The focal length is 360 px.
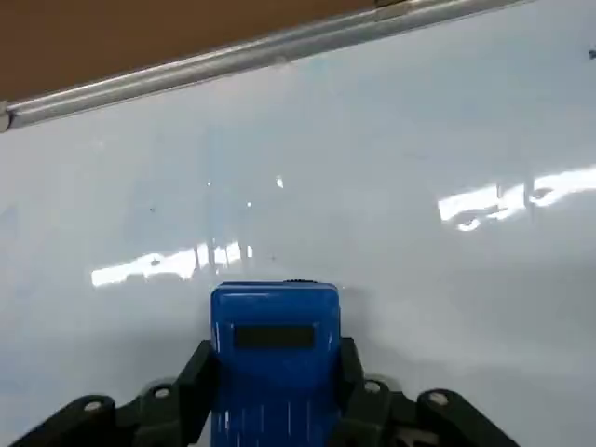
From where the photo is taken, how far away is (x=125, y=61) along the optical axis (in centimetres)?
22.3

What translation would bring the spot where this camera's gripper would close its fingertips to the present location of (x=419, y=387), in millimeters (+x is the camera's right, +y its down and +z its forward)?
(61, 17, 2)

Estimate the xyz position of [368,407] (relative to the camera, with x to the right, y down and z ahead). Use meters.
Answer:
(0.019, 0.049, 0.097)

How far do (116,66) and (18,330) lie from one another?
167mm

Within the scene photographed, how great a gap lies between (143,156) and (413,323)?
0.548 feet

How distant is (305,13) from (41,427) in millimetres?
215

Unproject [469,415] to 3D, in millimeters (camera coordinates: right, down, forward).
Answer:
(44, 49, 92)

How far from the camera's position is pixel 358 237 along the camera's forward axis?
0.17 metres

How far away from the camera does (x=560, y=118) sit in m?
0.16

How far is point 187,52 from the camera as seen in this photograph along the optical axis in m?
0.21

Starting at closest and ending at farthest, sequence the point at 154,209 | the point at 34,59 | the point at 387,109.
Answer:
the point at 387,109 → the point at 154,209 → the point at 34,59

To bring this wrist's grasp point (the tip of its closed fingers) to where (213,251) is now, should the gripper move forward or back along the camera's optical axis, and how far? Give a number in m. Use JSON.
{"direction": "forward", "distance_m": 0.031}

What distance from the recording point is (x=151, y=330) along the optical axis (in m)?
0.19

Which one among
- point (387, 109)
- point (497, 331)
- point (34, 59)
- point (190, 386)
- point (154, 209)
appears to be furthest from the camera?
point (34, 59)

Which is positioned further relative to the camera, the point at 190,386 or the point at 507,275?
the point at 507,275

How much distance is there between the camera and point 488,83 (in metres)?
0.17

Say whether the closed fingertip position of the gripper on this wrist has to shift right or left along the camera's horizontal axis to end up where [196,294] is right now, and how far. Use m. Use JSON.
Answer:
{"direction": "left", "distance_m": 0.045}

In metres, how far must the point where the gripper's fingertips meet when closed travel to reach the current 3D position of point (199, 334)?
0.05

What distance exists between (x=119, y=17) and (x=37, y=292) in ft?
0.58

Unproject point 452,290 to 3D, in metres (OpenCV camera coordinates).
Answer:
(0.068, 0.029, 0.160)

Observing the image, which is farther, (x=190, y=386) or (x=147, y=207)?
(x=147, y=207)

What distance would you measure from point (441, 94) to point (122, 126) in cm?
17.5

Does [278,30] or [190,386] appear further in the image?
[278,30]

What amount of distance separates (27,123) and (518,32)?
280 mm

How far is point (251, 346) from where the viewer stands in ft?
0.44

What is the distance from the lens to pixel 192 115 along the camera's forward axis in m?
0.20

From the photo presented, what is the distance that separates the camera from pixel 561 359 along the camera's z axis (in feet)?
0.48
